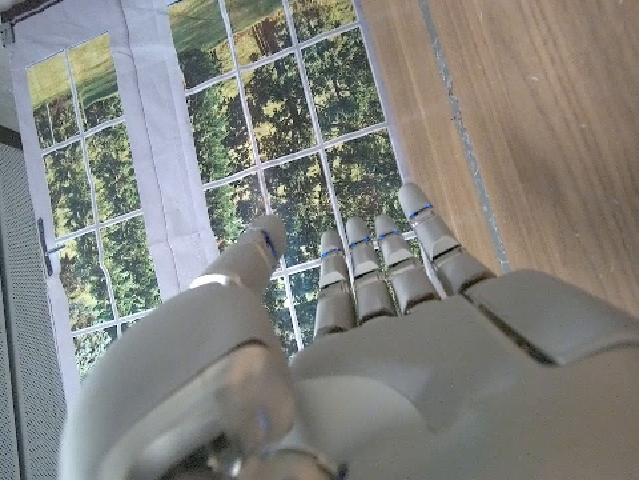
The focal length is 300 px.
Prompt: Estimate how far from the lens the spot at <533, 100> is. Answer in millimetres.
Response: 163

Prompt: How far do you reckon the spot at <324, 127> is from the spot at <4, 278>? Answer in millimetres.
Response: 1389

Prompt: please estimate depth for the spot at <324, 127>
Answer in millimetres.
Response: 581

Prompt: How much is the distance from the spot at <77, 266> to the spot at <533, 100>? Answer in millimetres.
Response: 845

Prompt: Estimate the distance between the camera and the spot at <310, 56>. Answer in millimetres.
Response: 600

Prompt: Can you tell me whether the spot at <77, 266> or the spot at <4, 278> is closer to the camera?
Response: spot at <77, 266>

Prompt: the depth at the spot at <41, 410>? Answer in millimetres.
Response: 1180

Prompt: What distance separates the spot at <41, 410> from the spot at <1, 378>? Answer in millimetres.
Response: 173

